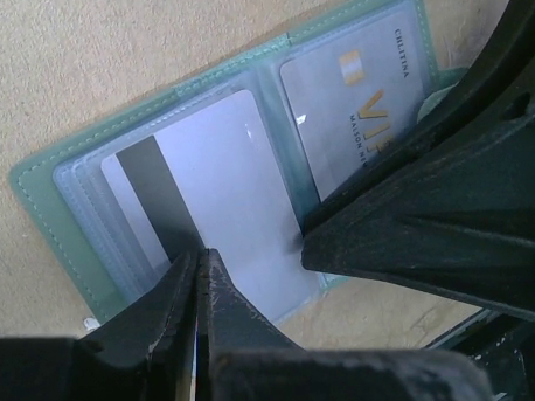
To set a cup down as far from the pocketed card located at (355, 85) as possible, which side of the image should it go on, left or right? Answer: left
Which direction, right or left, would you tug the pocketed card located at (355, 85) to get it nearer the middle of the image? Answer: left
